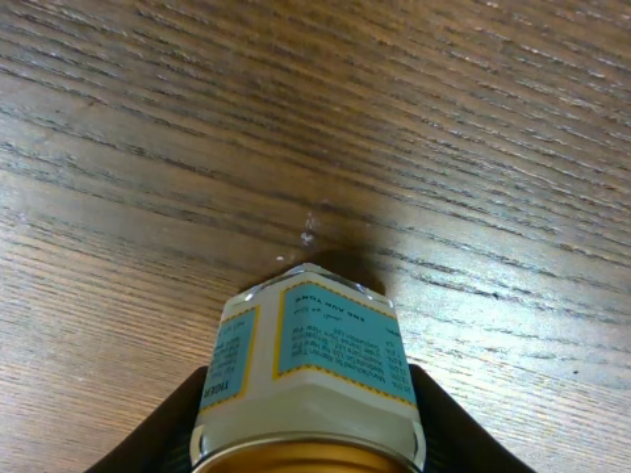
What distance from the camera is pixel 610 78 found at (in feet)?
0.249

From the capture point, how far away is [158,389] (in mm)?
121

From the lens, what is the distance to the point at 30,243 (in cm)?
9.4

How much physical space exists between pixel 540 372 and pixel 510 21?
90 millimetres

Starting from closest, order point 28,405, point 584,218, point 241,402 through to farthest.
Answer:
point 241,402
point 584,218
point 28,405

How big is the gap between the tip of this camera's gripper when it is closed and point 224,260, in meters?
0.034

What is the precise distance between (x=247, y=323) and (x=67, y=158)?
49 millimetres

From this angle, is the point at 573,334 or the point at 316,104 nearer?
the point at 316,104

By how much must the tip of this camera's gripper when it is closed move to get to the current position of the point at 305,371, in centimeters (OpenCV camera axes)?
(0.0, -1.2, -2.6)

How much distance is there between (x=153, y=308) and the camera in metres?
0.104

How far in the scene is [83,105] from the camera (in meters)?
0.079

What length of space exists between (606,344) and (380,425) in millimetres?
78

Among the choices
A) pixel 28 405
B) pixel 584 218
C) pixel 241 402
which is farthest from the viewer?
pixel 28 405

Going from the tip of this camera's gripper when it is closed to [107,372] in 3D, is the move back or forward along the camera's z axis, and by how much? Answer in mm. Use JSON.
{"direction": "forward", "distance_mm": 22}

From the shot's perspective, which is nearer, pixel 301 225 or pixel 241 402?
pixel 241 402

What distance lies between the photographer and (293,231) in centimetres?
9.2

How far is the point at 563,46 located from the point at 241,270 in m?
0.076

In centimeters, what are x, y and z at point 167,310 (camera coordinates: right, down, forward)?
(-3.6, 1.8, 10.5)

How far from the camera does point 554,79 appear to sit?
76 millimetres

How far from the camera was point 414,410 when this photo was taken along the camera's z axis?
7.4 cm

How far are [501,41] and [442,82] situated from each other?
1.1 cm

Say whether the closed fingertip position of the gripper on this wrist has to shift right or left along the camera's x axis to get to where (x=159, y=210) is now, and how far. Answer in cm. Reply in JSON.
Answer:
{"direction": "left", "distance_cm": 3.2}

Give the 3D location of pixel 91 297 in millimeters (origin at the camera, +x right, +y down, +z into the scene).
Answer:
(-54, 15, 103)

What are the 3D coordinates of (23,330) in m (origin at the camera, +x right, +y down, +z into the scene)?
(-0.076, 0.024, 0.109)

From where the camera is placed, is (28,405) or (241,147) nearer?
(241,147)

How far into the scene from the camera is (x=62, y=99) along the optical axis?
0.257 feet

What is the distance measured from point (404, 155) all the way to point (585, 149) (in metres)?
0.036
